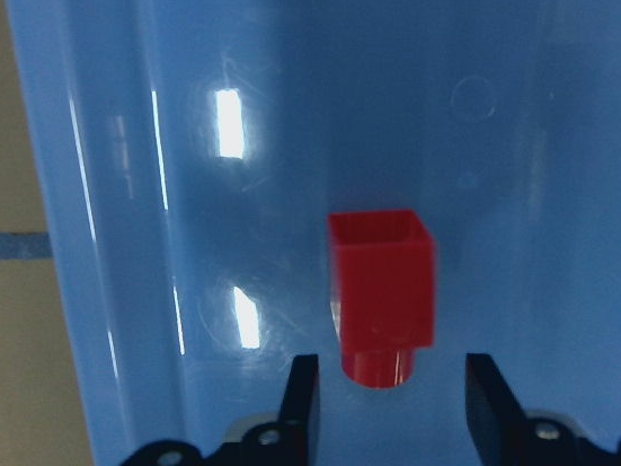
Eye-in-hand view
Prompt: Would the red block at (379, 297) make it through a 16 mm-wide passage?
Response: nope

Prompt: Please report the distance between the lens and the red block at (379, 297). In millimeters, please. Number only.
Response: 159

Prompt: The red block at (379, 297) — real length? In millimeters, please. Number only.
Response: 59

